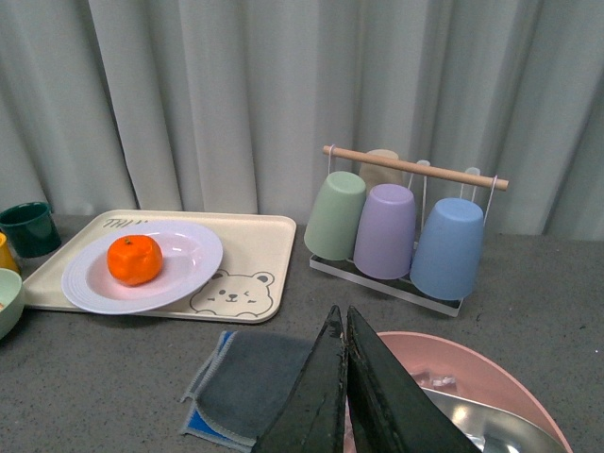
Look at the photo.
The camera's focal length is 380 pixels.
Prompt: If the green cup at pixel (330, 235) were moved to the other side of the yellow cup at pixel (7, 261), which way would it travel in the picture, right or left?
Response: Left.

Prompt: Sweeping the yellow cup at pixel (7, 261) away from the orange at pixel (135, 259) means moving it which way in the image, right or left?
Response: Left.

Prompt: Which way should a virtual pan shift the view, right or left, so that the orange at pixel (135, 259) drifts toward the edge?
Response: Right.

